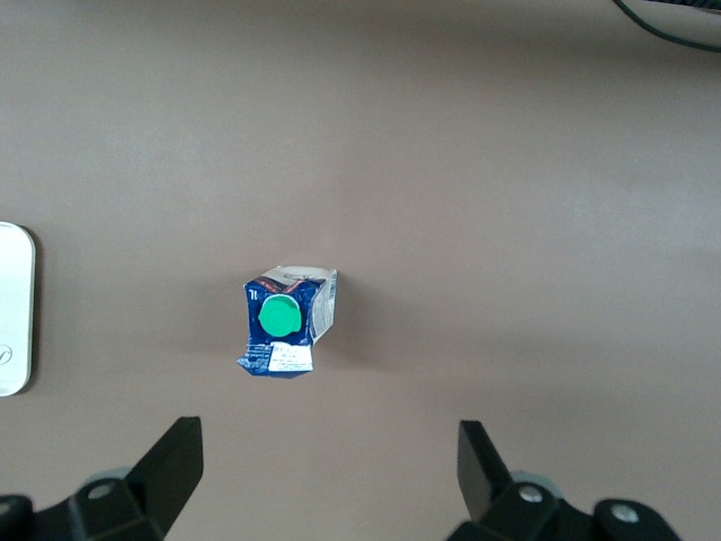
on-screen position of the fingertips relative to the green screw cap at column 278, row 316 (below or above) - below
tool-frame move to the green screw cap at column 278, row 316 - left 0.054 metres, up 0.004 metres, forward 0.183 metres
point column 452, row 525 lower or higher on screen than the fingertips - lower
